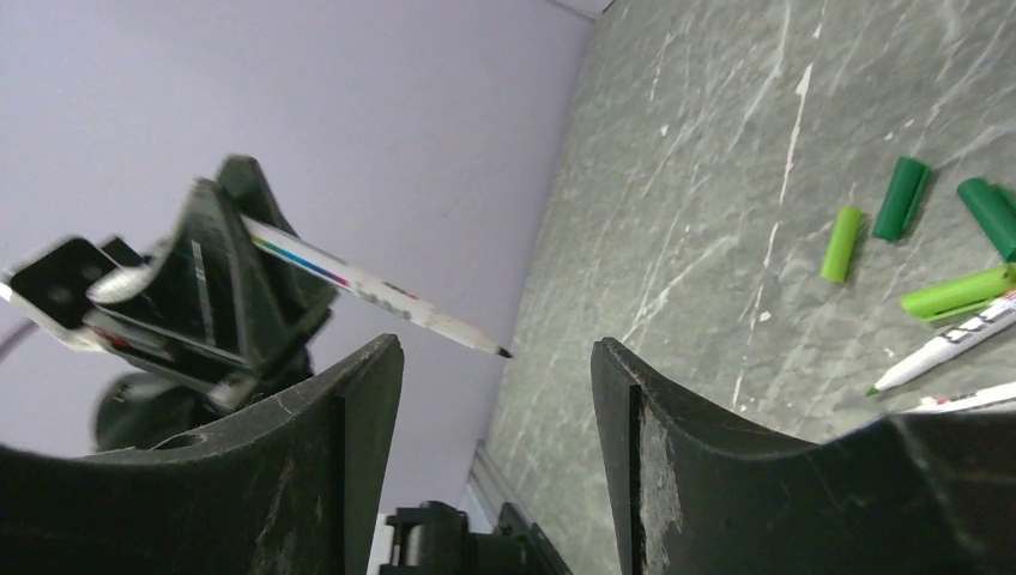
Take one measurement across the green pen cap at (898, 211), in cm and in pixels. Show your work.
Real size ≈ 4.0 cm
Edge pixels: (888, 240), (916, 161)
Apparent size = sqrt((916 - 888)^2 + (240 - 161)^2) = 84 px
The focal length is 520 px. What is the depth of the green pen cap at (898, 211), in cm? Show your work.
Distance from the camera = focal length * real size / apparent size = 520 * 4.0 / 84 = 24.8 cm
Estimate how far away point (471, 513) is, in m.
0.766
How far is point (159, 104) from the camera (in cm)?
69.5
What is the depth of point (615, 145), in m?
0.634
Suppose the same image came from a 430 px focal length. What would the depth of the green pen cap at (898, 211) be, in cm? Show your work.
Distance from the camera = focal length * real size / apparent size = 430 * 4.0 / 84 = 20.5 cm
